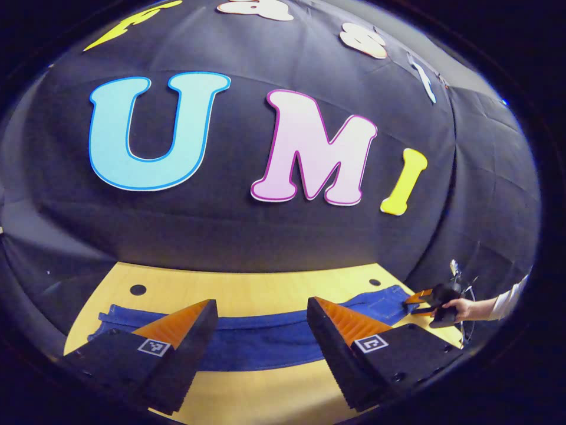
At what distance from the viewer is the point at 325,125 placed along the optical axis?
0.446 m

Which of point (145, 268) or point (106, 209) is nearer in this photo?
point (106, 209)

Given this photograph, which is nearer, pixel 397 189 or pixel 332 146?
pixel 332 146

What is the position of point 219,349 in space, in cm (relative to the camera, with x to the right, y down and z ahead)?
(-13.5, 36.2, 31.0)

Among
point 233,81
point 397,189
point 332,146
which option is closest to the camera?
point 233,81

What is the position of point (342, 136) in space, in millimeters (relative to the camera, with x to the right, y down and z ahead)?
(175, -242, 476)

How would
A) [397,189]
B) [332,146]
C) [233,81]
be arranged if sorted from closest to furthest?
[233,81] < [332,146] < [397,189]

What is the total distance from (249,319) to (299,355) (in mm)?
182

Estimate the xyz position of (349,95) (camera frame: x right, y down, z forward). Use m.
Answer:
(0.206, -0.379, 0.425)

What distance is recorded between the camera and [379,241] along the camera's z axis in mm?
752

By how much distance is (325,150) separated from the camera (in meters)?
0.478

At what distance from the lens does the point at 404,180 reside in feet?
2.132

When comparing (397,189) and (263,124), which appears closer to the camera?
(263,124)

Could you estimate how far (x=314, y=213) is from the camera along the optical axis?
1.835ft

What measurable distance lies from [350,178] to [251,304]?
52.3 centimetres

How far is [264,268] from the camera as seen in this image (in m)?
0.612

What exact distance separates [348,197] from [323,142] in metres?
0.213

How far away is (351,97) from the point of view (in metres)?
0.428

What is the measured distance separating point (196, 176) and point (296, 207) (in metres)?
0.281

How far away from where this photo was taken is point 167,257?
48.0 cm

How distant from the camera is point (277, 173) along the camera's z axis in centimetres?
46.2

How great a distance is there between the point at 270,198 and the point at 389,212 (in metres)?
0.517

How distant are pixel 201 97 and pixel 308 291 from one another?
2.354 feet
